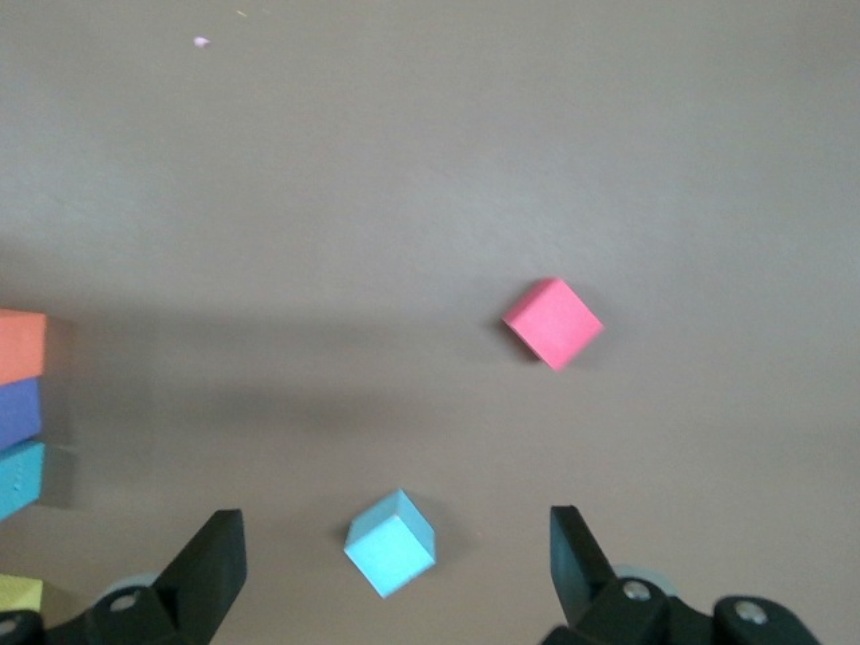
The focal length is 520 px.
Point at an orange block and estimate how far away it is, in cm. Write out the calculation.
Pixel: (22, 328)
Opposite edges: (23, 312), (23, 378)
Span in the image = 378 − 312 = 66 px
Actual span ≈ 6.3 cm
Depth = focal length × actual span / span in the image = 520 × 6.3 / 66 = 49.6 cm
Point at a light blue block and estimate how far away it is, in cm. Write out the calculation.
Pixel: (390, 540)
Opposite edges: (359, 568), (424, 518)
Span in the image = √((424 − 359)² + (568 − 518)²) = 82 px
Actual span ≈ 7.8 cm
Depth = focal length × actual span / span in the image = 520 × 7.8 / 82 = 49.5 cm
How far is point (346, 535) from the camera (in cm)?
53.4
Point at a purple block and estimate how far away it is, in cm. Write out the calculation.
Pixel: (19, 397)
Opposite edges: (20, 380), (20, 441)
Span in the image = 441 − 380 = 61 px
Actual span ≈ 5.9 cm
Depth = focal length × actual span / span in the image = 520 × 5.9 / 61 = 50.3 cm
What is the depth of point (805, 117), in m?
0.50
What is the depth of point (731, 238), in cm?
51.1
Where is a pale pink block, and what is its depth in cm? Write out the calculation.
Pixel: (551, 319)
Opposite edges: (526, 294), (580, 348)
Span in the image = √((580 − 526)² + (348 − 294)²) = 76 px
Actual span ≈ 6.9 cm
Depth = focal length × actual span / span in the image = 520 × 6.9 / 76 = 47.2 cm
